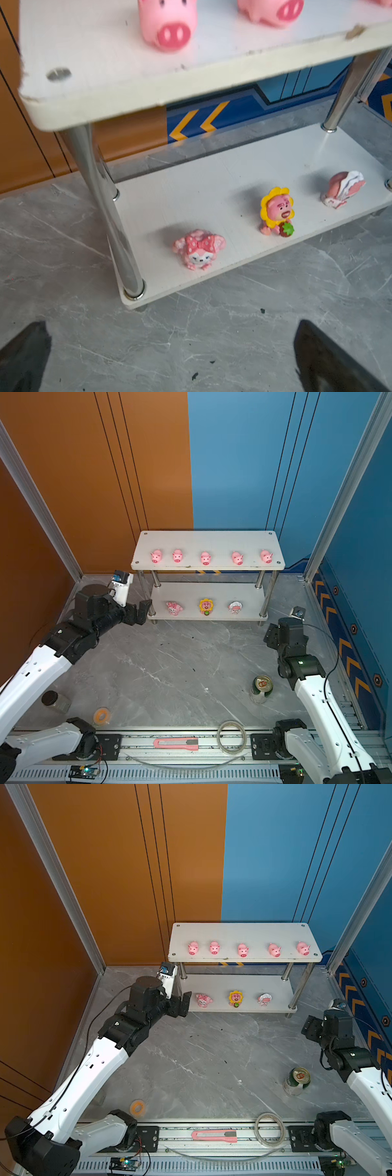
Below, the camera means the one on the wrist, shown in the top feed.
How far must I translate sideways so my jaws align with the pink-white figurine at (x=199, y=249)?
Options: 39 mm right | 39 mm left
39 mm right
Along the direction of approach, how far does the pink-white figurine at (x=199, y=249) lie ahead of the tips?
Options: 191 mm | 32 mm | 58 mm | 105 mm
191 mm
